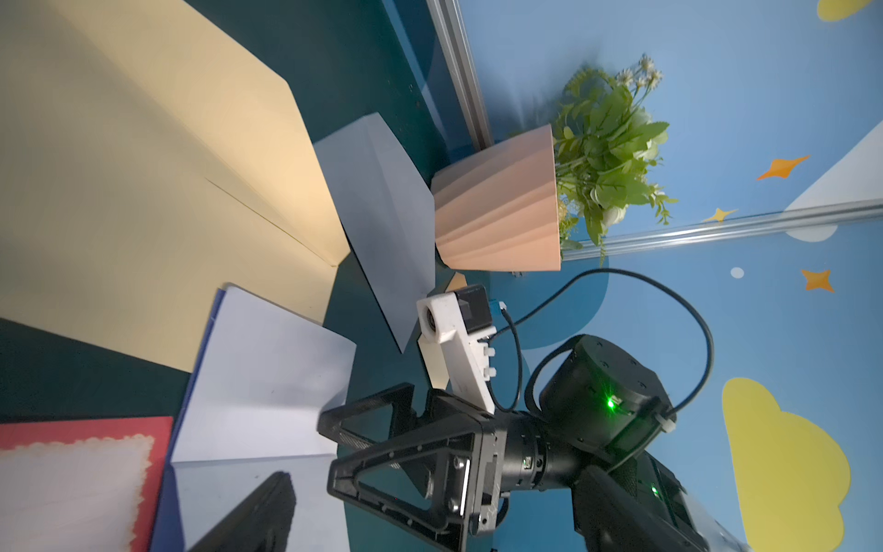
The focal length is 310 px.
gripper to the paper @ (277, 365): go left or go right? -> Left
whats the distance gripper tips -> the flower pot @ (495, 192)
Measure in cm. -> Roughly 35.6cm
Forward distance along the tool axis, fingertips to the paper @ (277, 365)? Measure in cm. -> Roughly 9.7cm
